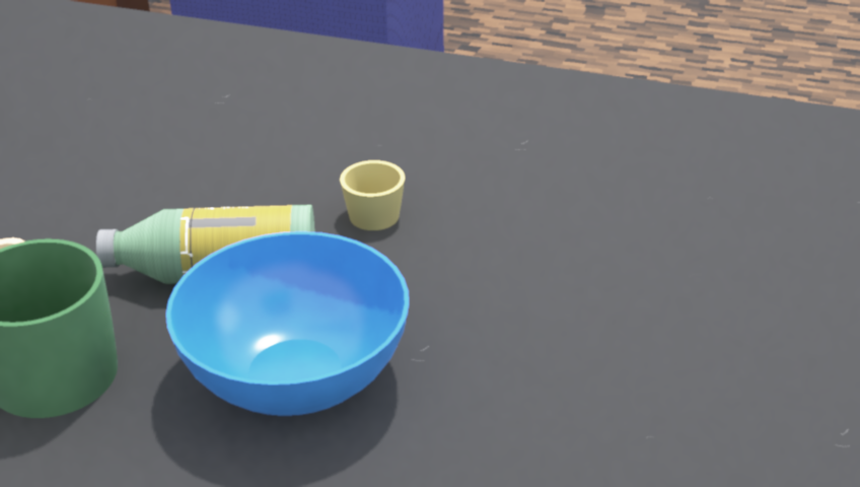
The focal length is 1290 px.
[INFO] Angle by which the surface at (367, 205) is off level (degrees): 82
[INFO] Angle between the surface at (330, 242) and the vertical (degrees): 10
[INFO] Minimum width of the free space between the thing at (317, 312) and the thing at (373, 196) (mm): 97
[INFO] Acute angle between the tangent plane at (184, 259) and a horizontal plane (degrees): 74
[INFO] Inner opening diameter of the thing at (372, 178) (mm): 47
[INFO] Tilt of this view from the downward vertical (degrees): 54
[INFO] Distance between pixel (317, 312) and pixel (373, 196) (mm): 128
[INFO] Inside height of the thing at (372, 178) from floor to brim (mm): 36
